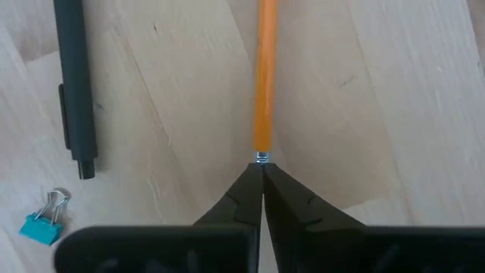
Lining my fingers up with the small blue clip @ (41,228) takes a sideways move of 102 mm to the left.
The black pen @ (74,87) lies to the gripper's left.
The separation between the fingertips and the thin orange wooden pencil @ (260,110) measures 31 mm.
